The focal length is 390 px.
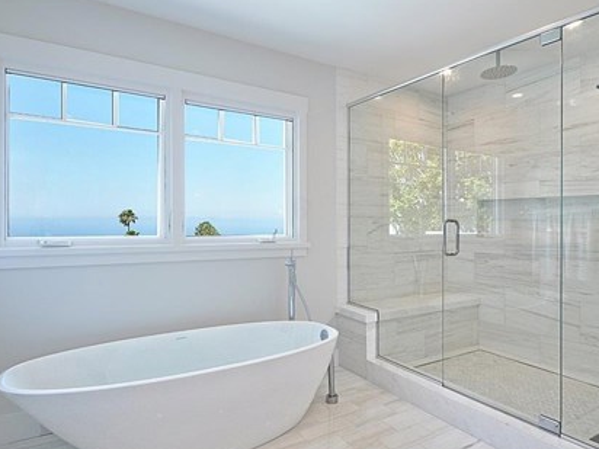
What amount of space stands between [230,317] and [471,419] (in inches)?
67.8

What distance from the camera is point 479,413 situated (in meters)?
2.17

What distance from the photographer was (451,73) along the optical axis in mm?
2876

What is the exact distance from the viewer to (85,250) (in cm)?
247

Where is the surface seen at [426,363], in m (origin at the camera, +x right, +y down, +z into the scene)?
(0.96, 1.04, 2.89)

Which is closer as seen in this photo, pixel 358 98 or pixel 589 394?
pixel 589 394

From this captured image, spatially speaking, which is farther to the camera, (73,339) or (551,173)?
(551,173)

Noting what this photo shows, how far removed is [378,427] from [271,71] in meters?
2.62

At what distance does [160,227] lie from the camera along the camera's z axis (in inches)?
109

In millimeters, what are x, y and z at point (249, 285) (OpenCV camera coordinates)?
(-364, 460, 3022)

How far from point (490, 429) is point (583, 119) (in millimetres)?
2200

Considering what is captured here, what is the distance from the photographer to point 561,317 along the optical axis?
274 centimetres

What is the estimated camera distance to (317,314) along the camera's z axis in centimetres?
332

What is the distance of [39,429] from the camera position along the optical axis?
2.39 meters

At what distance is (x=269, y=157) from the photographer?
324cm

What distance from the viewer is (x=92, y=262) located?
8.21 ft

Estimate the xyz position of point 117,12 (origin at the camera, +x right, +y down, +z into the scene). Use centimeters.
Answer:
(-113, -134, 258)

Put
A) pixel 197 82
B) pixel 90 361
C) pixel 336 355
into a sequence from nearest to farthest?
pixel 90 361, pixel 197 82, pixel 336 355

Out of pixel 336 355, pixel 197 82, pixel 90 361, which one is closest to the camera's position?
pixel 90 361

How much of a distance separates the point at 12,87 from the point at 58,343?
1.50 m

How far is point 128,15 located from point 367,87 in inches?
78.2

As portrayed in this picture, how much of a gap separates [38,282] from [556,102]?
147 inches

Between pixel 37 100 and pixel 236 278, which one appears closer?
pixel 37 100
